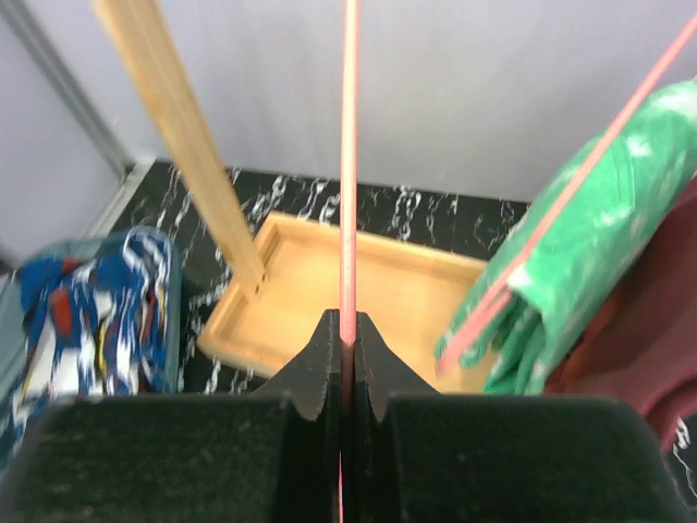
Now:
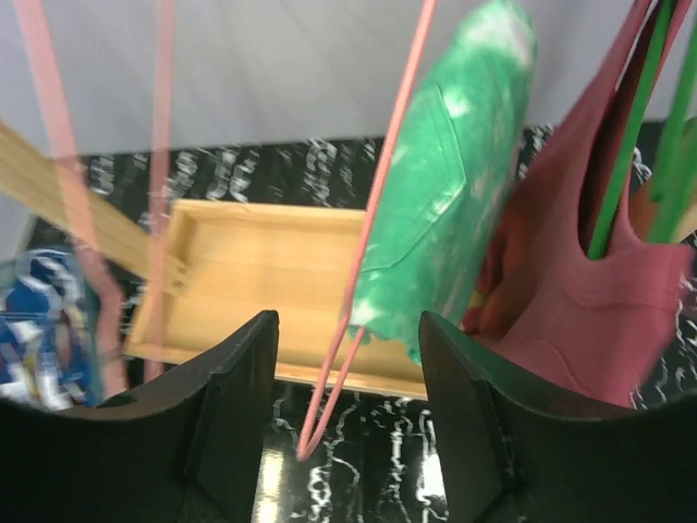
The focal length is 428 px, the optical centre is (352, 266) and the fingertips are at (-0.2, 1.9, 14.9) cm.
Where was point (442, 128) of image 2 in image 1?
[621, 161]
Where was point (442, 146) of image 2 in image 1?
[618, 174]
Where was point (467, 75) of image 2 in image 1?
[654, 129]
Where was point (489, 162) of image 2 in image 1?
[649, 208]
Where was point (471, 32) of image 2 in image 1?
[664, 98]
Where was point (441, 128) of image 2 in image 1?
[620, 161]
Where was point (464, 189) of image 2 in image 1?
[630, 214]
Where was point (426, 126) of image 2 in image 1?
[605, 157]
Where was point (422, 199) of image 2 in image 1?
[591, 207]
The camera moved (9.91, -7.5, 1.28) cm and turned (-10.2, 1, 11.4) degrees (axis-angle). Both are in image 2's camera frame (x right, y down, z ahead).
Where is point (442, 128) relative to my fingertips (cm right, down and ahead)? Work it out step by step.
Same point in image 1: (621, 161)
Lens distortion: small
With the camera's turn undone = (621, 161) rotated by (10.2, -1, -11.4) degrees = (595, 22)
Shift in x = 595 - 442 = 153 px
Pixels from centre = 595 - 352 = 243 px
Depth = (focal length * move right - pixels from centre * move ahead) / shift = (428 * 9.91 - 243 * 1.28) / 153 = (4241.48 - 311.04) / 153 = 3930.44 / 153 = 25.7 cm
Right of the camera = (x - centre x) * depth / focal length = (442 - 352) * 25.7 / 428 = 5.4 cm
Down from the camera = (y - centre y) * depth / focal length = (128 - 266) * 25.7 / 428 = -8.3 cm
Offset = (right, down, depth) - fingertips = (5.4, -8.3, 25.7) - (-0.2, 1.9, 14.9) = (5.6, -10.2, 10.8) cm
Between the fingers? no
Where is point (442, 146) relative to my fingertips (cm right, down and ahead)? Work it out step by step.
Same point in image 1: (618, 174)
Lens distortion: small
With the camera's turn undone = (618, 174) rotated by (10.2, -1, -11.4) degrees = (593, 38)
Shift in x = 593 - 442 = 151 px
Pixels from centre = 593 - 352 = 241 px
Depth = (focal length * move right - pixels from centre * move ahead) / shift = (428 * 9.91 - 241 * 1.28) / 151 = (4241.48 - 308.48) / 151 = 3933 / 151 = 26.0 cm
Right of the camera = (x - centre x) * depth / focal length = (442 - 352) * 26.0 / 428 = 5.5 cm
Down from the camera = (y - centre y) * depth / focal length = (146 - 266) * 26.0 / 428 = -7.3 cm
Offset = (right, down, depth) - fingertips = (5.5, -7.3, 26.0) - (-0.2, 1.9, 14.9) = (5.7, -9.2, 11.1) cm
Between the fingers? no
